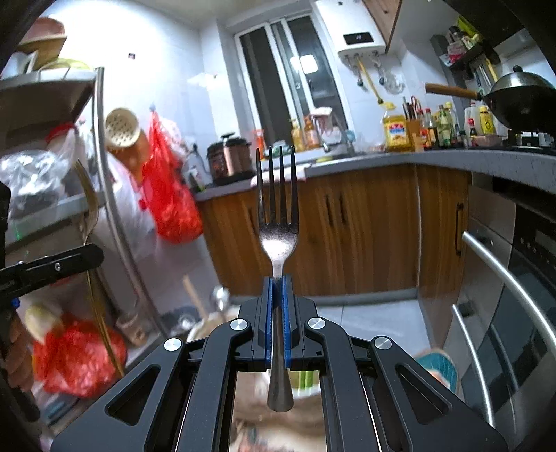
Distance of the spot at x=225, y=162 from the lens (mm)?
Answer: Approximately 1165 mm.
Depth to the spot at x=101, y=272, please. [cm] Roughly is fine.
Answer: Approximately 62 cm.
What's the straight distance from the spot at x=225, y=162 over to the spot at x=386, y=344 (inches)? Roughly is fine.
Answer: Approximately 48 in.
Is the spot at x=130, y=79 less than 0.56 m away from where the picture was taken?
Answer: No.
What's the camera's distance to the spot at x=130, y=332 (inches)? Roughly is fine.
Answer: Approximately 18 in.
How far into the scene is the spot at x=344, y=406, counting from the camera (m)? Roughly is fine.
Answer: Approximately 0.04 m.
